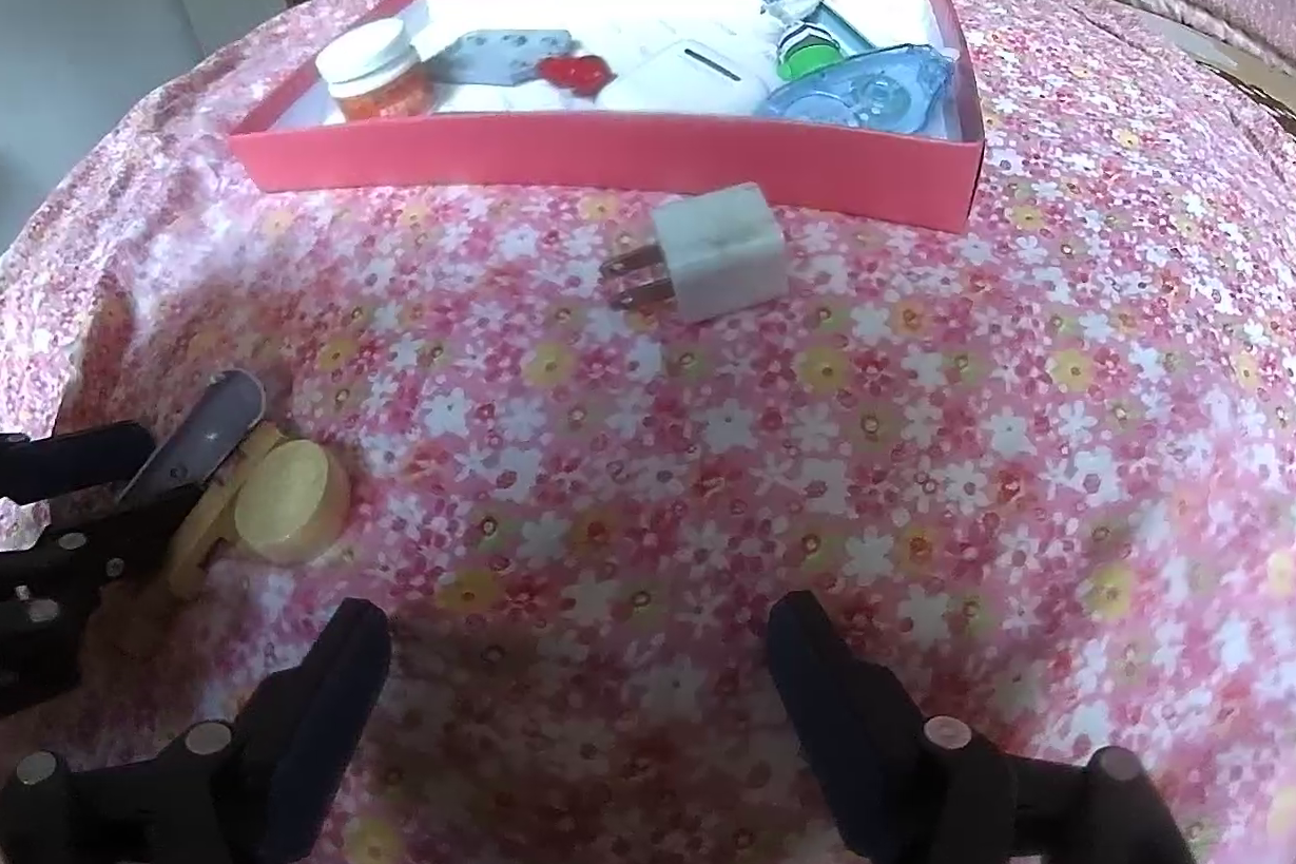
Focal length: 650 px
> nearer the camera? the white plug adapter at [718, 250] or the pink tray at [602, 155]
The white plug adapter
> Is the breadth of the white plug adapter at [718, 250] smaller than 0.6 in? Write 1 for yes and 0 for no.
0
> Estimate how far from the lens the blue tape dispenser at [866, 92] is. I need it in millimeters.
169 mm
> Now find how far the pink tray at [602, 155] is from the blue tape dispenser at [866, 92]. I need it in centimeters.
8.7 cm
